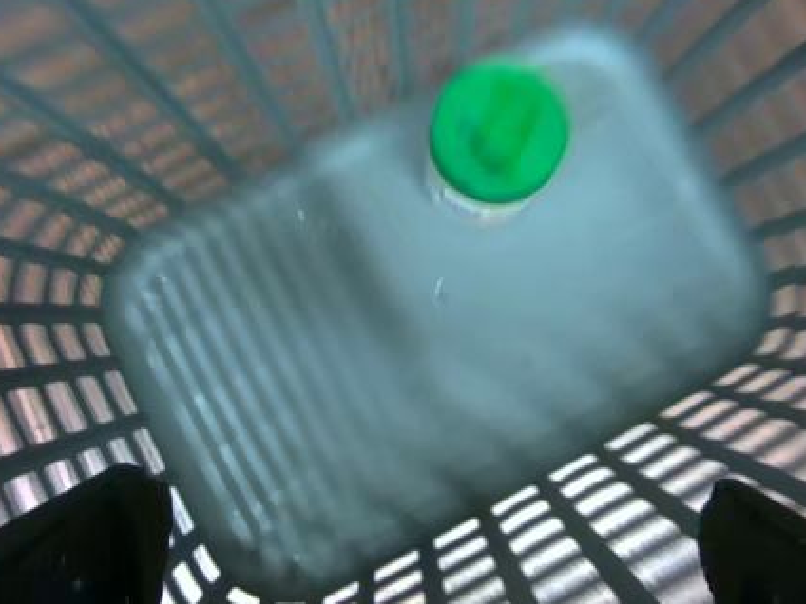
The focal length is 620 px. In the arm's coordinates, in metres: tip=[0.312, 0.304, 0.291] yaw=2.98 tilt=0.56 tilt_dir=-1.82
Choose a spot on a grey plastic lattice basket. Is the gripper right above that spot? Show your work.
Grey plastic lattice basket: pixel (73, 86)
Where the gripper would land: (403, 391)
Error right in the picture ~ -0.124 m
Error up in the picture ~ 0.118 m
Picture right, in the arm's axes = (cos(yaw), sin(yaw)) = (cos(2.98), sin(2.98)) = (-0.987, 0.161)
Picture up, in the arm's axes = (-sin(yaw), cos(yaw)) = (-0.161, -0.987)
Move = error right * picture right + error up * picture up = -0.124 * (-0.987, 0.161) + 0.118 * (-0.161, -0.987) = (0.103, -0.136) m
Goal = tip + move = (0.312, 0.304) + (0.103, -0.136) = (0.415, 0.168) m
Length of the move = sqrt(0.103**2 + (-0.136)**2) = 0.171 m
Lined up (within 0.02 m)? 0.171 >= 0.02, so no
